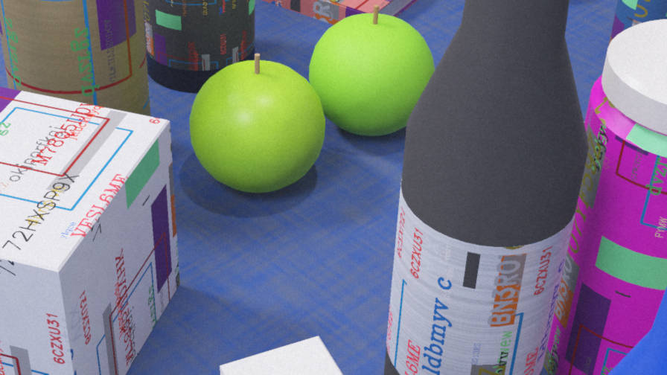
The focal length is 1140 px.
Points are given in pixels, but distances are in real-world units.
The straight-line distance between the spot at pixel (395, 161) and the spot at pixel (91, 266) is 8.8 inches.
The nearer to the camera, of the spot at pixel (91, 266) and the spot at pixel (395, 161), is the spot at pixel (91, 266).
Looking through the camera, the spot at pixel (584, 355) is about 17.5 inches away.
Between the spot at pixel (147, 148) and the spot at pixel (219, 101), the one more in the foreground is the spot at pixel (147, 148).
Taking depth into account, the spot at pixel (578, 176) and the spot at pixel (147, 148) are 6.7 inches apart.
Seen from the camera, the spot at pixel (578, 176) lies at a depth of 14.4 inches.
